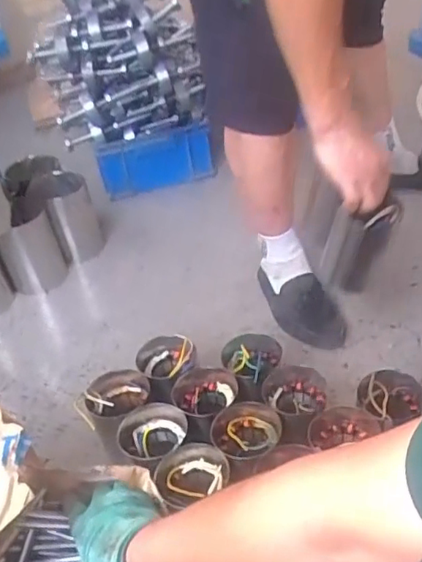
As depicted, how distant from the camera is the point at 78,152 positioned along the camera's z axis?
1.553 m

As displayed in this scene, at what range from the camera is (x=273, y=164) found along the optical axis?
935 mm

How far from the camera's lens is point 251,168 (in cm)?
97.4

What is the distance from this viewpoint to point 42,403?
0.982 meters

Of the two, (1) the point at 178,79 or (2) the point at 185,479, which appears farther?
(1) the point at 178,79

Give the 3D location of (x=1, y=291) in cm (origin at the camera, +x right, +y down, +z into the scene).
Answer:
(-42.5, 2.5, 123.1)

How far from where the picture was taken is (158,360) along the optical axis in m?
0.914

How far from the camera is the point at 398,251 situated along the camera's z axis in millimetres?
1175

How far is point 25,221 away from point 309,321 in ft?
2.030

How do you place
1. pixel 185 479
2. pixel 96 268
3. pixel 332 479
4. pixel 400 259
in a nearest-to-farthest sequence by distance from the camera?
pixel 332 479 < pixel 185 479 < pixel 400 259 < pixel 96 268

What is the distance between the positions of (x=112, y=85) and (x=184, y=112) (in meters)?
0.187

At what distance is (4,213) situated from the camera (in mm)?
1182

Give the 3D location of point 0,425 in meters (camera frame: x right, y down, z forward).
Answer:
(-0.229, 0.159, 0.639)

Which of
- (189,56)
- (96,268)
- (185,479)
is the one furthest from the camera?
(189,56)

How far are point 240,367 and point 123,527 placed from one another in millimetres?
331

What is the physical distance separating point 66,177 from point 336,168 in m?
0.790

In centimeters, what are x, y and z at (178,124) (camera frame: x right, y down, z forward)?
(-7.9, -39.1, 152.9)

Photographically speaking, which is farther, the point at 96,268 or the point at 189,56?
the point at 189,56

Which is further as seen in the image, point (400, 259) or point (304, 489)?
point (400, 259)

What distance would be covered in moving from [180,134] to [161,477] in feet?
3.411

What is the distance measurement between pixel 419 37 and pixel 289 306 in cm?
92.6

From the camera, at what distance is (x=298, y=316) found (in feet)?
3.407

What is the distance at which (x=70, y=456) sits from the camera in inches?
34.75
